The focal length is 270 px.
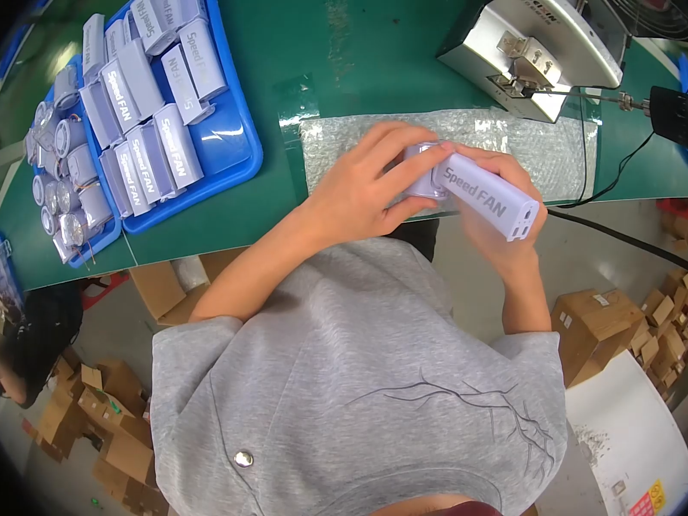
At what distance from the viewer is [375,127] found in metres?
0.214

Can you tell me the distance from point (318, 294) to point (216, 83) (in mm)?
261

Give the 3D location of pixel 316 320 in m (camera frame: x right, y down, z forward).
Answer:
(-0.030, 0.067, 0.282)

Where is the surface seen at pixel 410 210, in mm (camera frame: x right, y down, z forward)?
(64, -45, 246)

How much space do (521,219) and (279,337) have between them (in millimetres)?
246

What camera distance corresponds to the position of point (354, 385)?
19.0 cm

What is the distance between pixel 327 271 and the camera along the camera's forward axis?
36.6cm

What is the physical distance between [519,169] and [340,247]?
256 millimetres

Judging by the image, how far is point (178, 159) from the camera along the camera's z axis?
24.4cm

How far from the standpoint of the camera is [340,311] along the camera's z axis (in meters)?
0.260

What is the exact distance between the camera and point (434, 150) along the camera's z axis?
0.657 feet

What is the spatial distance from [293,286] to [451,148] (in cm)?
26.5

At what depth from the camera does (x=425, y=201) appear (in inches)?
9.43

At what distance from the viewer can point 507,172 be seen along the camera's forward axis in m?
0.166

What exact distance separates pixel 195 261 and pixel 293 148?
91.8 centimetres

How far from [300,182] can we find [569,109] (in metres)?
0.390

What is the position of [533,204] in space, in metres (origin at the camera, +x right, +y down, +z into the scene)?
(0.130, -0.036, 0.146)

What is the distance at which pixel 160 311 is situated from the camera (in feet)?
2.592
